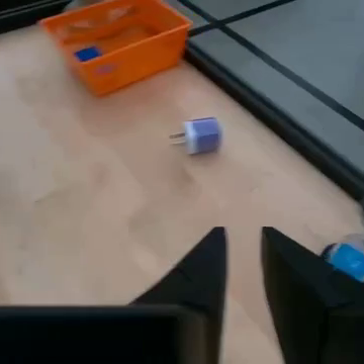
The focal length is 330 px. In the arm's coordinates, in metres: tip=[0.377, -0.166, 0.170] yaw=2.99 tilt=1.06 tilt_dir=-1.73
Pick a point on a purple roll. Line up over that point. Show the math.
Purple roll: at (200, 136)
Going straight down, the gripper lands at: (221, 359)
Gap right in the image ≈ -0.017 m
Gap up in the image ≈ 0.194 m
Image right, in the arm's axes = (cos(yaw), sin(yaw)) = (cos(2.99), sin(2.99)) = (-0.989, 0.151)
Image up, in the arm's axes = (-sin(yaw), cos(yaw)) = (-0.151, -0.989)
Move = gap right × image right + gap up × image up = -0.017 × (-0.989, 0.151) + 0.194 × (-0.151, -0.989) = (-0.012, -0.194) m
New position = tip + move = (0.377, -0.166) + (-0.012, -0.194) = (0.365, -0.360) m
Distance to move = √((-0.012)² + (-0.194)²) = 0.194 m
Already lined up (within 0.02 m)? 0.194 ≥ 0.02, so no
